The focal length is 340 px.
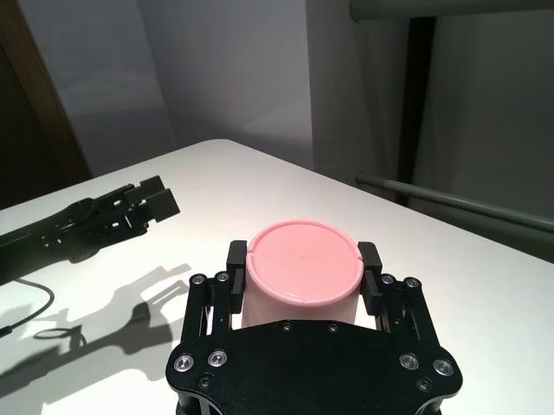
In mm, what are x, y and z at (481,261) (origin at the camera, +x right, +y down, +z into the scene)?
(204, 51, 341)

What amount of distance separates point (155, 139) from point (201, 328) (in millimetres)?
886

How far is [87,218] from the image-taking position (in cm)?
21.7

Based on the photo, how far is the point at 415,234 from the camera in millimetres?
388

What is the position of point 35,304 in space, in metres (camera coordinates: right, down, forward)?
(-0.247, 0.095, 0.342)

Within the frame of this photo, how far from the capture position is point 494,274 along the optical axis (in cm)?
32.5

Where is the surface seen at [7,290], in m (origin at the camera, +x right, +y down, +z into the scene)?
(-0.294, 0.085, 0.365)

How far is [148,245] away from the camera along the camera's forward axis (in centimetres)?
41.5

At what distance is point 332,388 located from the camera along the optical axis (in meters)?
0.09

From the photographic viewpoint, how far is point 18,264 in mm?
222

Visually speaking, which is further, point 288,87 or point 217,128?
point 217,128

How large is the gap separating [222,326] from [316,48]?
519 millimetres

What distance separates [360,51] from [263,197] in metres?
0.36

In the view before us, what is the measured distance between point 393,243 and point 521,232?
552mm

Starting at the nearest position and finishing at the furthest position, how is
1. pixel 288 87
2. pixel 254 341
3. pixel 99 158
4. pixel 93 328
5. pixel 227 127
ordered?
pixel 254 341
pixel 93 328
pixel 288 87
pixel 227 127
pixel 99 158

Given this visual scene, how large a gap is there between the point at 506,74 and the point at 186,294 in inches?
28.15

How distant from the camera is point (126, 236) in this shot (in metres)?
0.22

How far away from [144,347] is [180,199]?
26.3 centimetres

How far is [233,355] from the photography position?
0.10m

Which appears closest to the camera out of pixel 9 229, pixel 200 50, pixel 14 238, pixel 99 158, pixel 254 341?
pixel 254 341

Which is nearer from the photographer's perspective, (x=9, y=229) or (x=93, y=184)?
(x=9, y=229)

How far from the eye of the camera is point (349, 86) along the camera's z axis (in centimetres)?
64.5

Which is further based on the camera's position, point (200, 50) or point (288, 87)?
point (200, 50)
